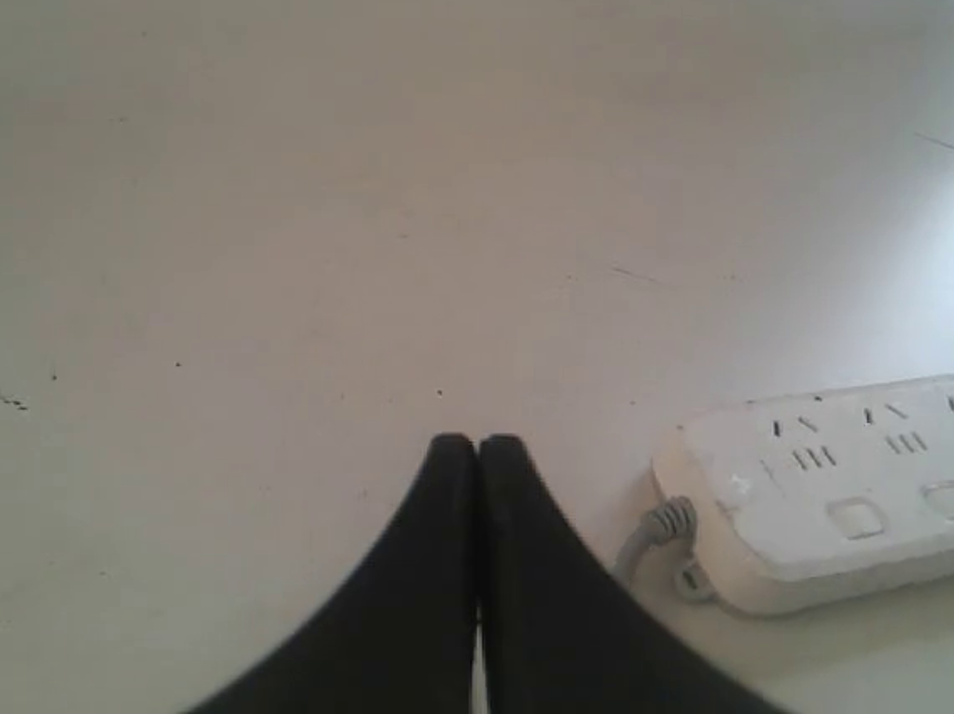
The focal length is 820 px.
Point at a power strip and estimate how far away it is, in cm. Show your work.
Pixel: (830, 495)
Opposite edges: (824, 392), (851, 595)
Size in the image = √((851 − 824)² + (595 − 392)²) = 205 px
True size ≈ 6.7 cm
Depth = focal length × true size ÷ size in the image = 820 × 6.7 ÷ 205 = 26.8 cm
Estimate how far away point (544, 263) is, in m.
0.37
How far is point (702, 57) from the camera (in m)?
0.60
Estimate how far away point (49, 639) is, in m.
0.21
